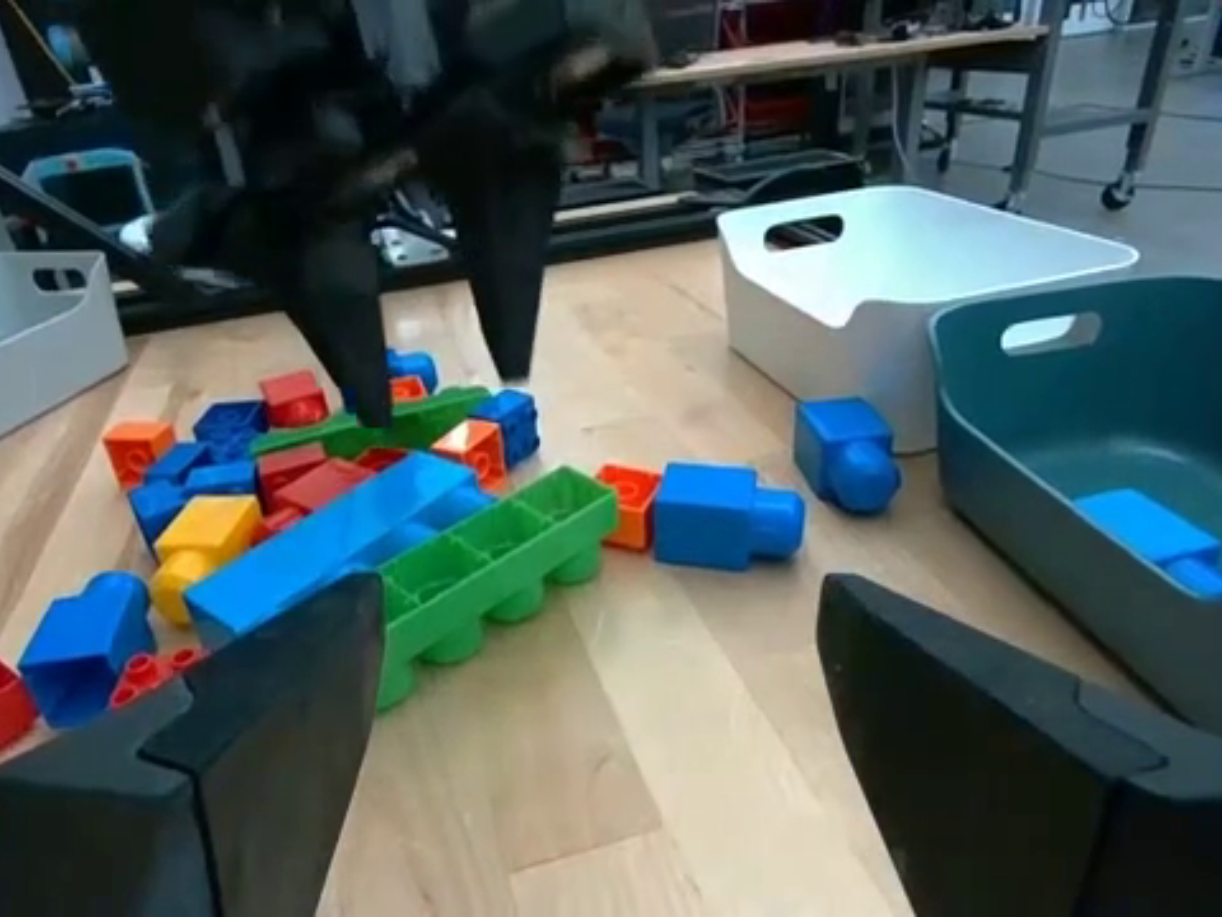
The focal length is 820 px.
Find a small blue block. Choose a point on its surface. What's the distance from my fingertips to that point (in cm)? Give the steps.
Where the fingertips would meet: at (604, 605), depth ≈ 10.9 cm
Small blue block: at (505, 408), depth ≈ 42.3 cm
Ahead = object depth − fingertip depth = 42.3 − 10.9 = 31.4 cm
Right of the fingertips ≈ -2.1 cm
Down from the fingertips ≈ -4.8 cm
Total distance = √(ahead² + right² + down²) = √(31.4² + (-2.1)² + (-4.8)²) = 31.8 cm
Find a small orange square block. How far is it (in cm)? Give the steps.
Location: (635, 538)
Edges: (617, 547), (630, 466)
Size in pixels = √((630 − 617)² + (547 − 466)²) = 82 px
Physical size ≈ 3.8 cm
Depth = focal length × physical size / size in pixels = 820 × 3.8 / 82 = 38.0 cm
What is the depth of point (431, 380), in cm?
49.9
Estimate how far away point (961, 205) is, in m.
0.482
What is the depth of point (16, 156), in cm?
257.8
